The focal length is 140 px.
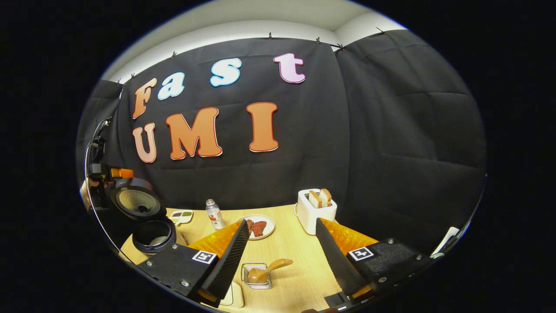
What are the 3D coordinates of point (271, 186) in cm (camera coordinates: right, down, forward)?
(-4.4, 19.1, 83.8)

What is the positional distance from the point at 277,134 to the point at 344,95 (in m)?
0.554

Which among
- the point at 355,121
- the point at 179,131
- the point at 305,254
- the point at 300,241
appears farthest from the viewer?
the point at 355,121

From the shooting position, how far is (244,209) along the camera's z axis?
2.591 feet

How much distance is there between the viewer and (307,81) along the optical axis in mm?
726

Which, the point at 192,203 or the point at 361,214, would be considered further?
the point at 192,203

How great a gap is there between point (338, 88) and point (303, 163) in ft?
2.046

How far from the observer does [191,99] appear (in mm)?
634

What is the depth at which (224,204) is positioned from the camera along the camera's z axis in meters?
0.823

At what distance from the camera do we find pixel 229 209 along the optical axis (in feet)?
2.712

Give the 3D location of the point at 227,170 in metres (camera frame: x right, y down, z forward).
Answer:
(-0.302, 0.076, 0.775)

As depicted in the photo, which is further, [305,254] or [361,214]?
[361,214]

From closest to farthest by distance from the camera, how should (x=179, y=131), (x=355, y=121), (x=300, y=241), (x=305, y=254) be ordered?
(x=305, y=254) → (x=300, y=241) → (x=179, y=131) → (x=355, y=121)

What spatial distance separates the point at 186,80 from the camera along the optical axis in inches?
23.25

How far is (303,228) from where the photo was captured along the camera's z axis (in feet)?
1.771

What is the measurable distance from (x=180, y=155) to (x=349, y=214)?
121.0 centimetres

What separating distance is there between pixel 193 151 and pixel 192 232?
525 mm

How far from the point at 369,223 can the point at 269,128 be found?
0.909 metres

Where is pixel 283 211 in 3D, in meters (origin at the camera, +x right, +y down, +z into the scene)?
(0.029, 0.338, 0.743)

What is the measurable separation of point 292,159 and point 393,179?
605 millimetres

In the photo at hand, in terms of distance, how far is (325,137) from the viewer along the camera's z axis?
816mm

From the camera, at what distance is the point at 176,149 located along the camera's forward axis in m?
0.690
